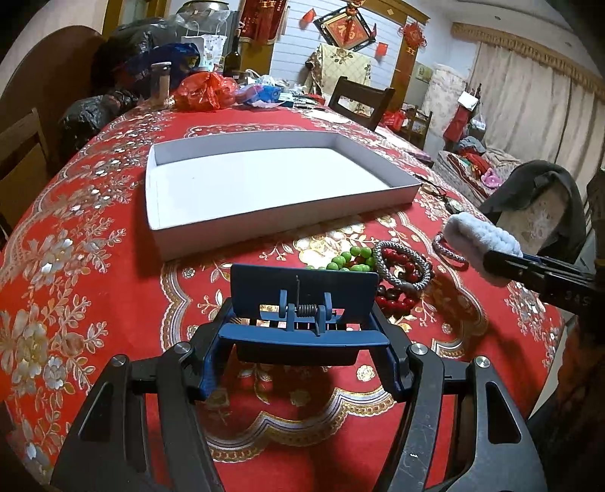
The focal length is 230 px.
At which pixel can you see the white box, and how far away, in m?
(264,219), 0.190 m

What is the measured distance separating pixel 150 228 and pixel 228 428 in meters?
0.139

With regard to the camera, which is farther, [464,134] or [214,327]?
[464,134]

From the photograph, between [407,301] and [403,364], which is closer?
[403,364]

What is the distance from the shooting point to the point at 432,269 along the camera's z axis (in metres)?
0.214

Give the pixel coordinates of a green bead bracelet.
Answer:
(348, 259)

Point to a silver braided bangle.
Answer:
[402, 265]

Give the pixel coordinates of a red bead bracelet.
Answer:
[397, 298]

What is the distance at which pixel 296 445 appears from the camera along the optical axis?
0.299 ft

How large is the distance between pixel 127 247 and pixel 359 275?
0.193 m

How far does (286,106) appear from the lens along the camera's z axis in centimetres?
75.7

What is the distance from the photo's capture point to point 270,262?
18.7cm

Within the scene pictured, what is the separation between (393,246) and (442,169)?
2920 millimetres

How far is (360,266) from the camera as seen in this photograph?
0.577 ft

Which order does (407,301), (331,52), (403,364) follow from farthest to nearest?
(331,52), (407,301), (403,364)

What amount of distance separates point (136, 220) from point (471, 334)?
342 millimetres

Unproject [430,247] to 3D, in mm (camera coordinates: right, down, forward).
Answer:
(156, 0, 244)

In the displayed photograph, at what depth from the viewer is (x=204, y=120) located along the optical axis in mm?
493

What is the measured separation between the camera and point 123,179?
247mm

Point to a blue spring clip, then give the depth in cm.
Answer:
(304, 295), 9.5 cm

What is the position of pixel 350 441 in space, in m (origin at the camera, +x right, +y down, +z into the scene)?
(0.029, 0.109, 0.095)

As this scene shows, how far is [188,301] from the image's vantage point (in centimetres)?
14.6
